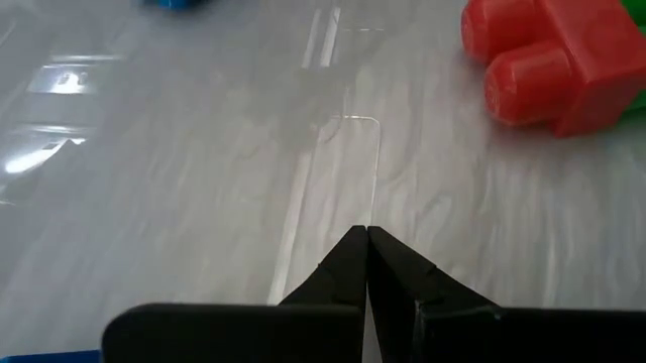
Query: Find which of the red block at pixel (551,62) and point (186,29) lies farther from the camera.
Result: point (186,29)
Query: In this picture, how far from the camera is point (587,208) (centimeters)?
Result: around 11.0 cm
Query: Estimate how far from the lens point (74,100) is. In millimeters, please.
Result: around 174 mm
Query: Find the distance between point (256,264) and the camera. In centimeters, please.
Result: around 12.1 cm
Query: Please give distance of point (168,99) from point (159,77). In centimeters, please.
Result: around 1.8 cm
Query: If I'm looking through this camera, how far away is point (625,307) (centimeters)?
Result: around 9.7 cm
